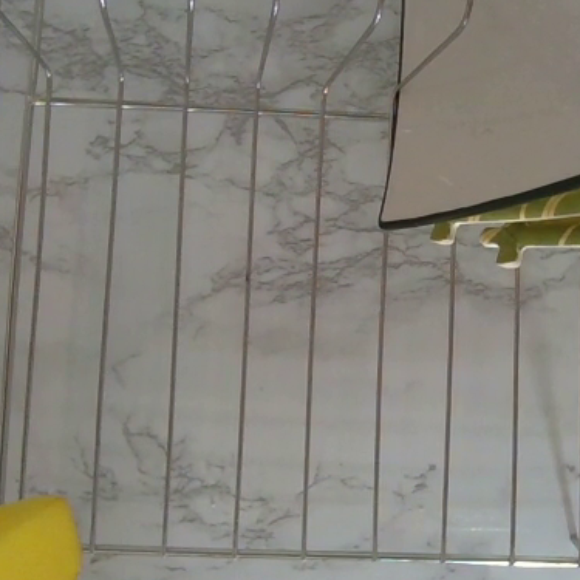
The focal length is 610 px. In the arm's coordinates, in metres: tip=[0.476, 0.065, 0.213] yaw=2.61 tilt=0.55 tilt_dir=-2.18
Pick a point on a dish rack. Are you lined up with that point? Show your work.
Dish rack: pixel (276, 560)
Going straight down, the gripper lands at: (359, 421)
Offset right in the picture ~ -0.038 m
Offset up in the picture ~ -0.064 m
Picture right, in the arm's axes = (cos(yaw), sin(yaw)) = (cos(2.61), sin(2.61)) = (-0.862, 0.507)
Picture up, in the arm's axes = (-sin(yaw), cos(yaw)) = (-0.507, -0.862)
Move = offset right * picture right + offset up * picture up = -0.038 * (-0.862, 0.507) + (-0.064) * (-0.507, -0.862) = (0.065, 0.036) m
Target = tip + move = (0.476, 0.065) + (0.065, 0.036) = (0.541, 0.101) m
Length of the move = sqrt(0.065**2 + 0.036**2) = 0.074 m
Lined up (within 0.02 m)? 0.074 >= 0.02, so no
